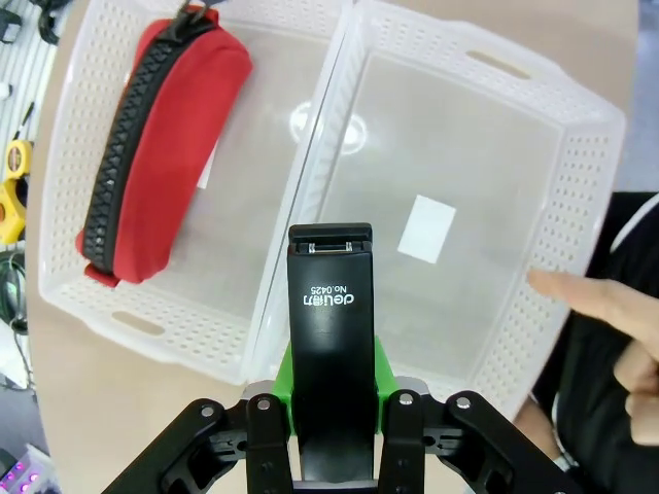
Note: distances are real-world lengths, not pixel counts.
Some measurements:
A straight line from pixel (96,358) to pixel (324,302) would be 0.392 m long.
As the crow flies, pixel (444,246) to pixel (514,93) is 0.144 m.
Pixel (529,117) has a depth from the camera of 0.276 m.
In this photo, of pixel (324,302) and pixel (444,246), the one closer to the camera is pixel (324,302).
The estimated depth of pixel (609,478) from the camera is 0.248 m.
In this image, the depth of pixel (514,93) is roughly 0.260 m.
